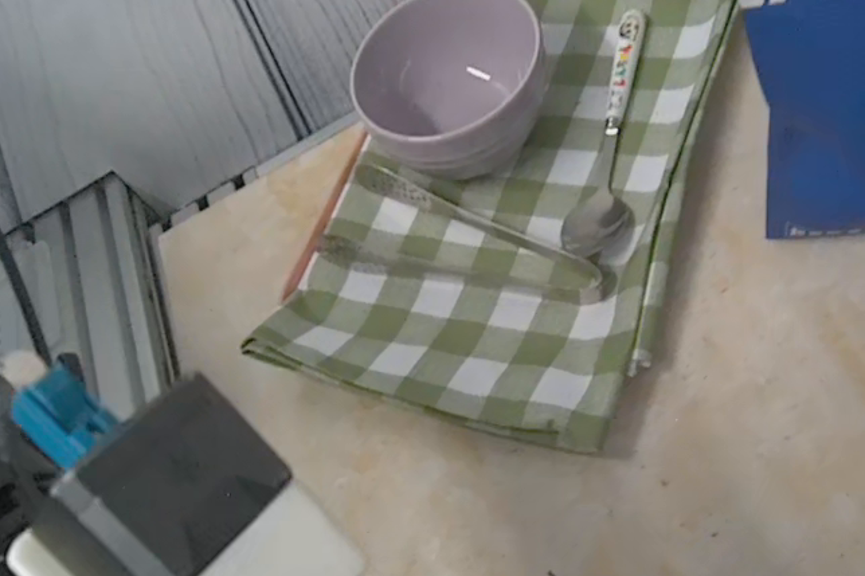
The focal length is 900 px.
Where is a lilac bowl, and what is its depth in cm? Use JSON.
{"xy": [450, 55], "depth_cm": 54.6}
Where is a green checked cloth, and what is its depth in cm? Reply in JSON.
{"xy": [521, 363], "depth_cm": 46.6}
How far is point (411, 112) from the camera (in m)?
0.540
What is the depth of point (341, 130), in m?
0.601
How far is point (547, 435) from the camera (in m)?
0.445
